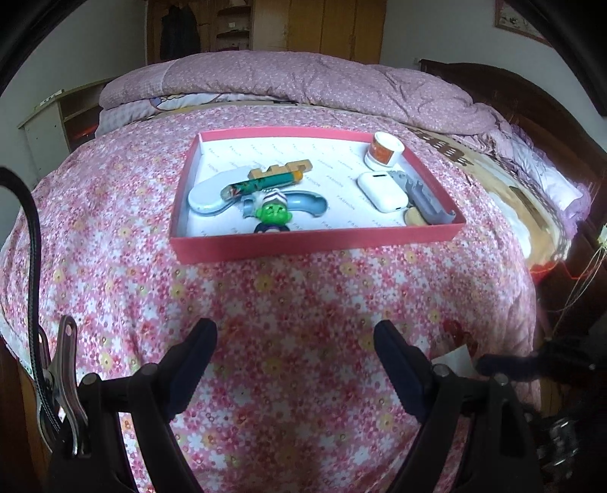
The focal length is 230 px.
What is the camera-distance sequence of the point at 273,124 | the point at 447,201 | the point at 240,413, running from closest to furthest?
the point at 240,413 → the point at 447,201 → the point at 273,124

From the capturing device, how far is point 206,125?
353 mm

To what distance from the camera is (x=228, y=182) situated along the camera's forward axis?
0.206 meters

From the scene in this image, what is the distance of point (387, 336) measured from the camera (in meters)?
0.097

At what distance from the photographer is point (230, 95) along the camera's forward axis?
612 millimetres

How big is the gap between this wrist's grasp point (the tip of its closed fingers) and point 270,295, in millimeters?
40

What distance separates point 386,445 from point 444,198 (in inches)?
10.10

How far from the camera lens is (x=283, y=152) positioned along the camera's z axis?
274 mm

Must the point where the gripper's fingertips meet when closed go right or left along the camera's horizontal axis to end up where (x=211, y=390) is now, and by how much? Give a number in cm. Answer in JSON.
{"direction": "left", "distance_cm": 5.1}

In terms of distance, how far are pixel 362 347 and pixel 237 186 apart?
15.5cm

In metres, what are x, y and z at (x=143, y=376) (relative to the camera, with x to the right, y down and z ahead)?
(-0.056, 0.044, 0.065)

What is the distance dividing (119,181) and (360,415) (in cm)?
35.2

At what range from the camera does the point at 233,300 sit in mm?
160

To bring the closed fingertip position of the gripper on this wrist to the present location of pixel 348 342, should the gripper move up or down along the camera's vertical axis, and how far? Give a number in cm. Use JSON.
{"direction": "down", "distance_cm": 2.4}

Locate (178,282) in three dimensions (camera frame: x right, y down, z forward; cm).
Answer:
(-8.8, 1.8, 16.2)

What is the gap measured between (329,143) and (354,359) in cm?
26.6

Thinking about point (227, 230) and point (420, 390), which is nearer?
point (420, 390)

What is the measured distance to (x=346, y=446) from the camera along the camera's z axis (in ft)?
0.357

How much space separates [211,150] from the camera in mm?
257

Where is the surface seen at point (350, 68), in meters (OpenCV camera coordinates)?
(0.207, -0.696, 0.617)

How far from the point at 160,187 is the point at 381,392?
283 mm

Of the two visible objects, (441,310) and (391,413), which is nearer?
(391,413)

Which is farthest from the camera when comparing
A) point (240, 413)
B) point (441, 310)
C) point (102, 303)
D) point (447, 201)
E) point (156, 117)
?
point (156, 117)

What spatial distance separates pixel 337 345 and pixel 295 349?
1.15 inches

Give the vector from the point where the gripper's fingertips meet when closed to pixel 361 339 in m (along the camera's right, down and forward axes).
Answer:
(0.049, 0.022, 0.024)

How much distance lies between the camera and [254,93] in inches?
24.32

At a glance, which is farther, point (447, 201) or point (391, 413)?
point (447, 201)
